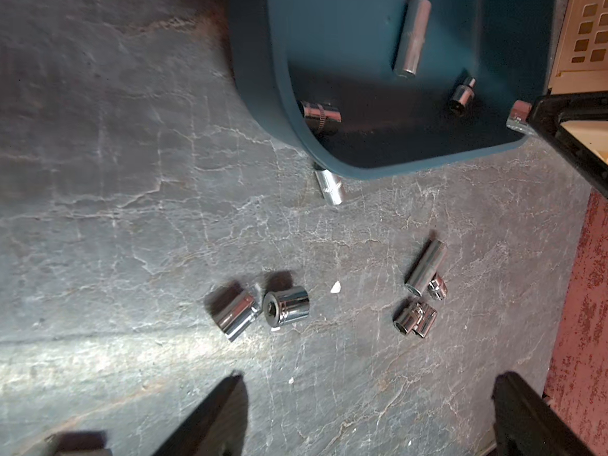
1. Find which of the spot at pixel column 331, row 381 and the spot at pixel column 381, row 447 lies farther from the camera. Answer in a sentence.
As for the spot at pixel column 331, row 381 and the spot at pixel column 381, row 447, the farther away is the spot at pixel column 381, row 447.
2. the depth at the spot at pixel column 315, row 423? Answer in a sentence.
Looking through the camera, the spot at pixel column 315, row 423 is about 275mm away.
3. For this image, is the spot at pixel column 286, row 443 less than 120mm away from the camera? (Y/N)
N
